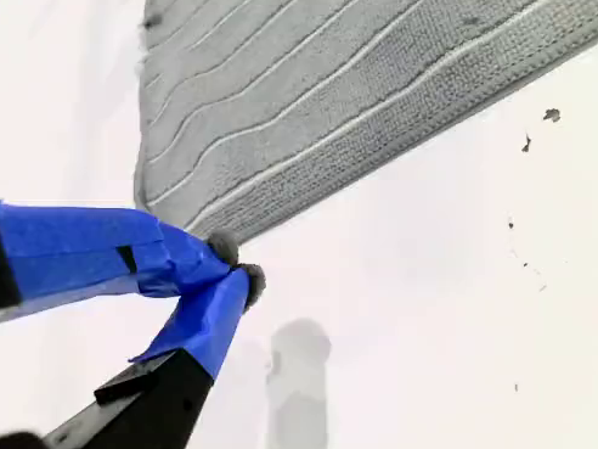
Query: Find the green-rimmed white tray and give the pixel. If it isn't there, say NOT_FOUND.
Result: NOT_FOUND
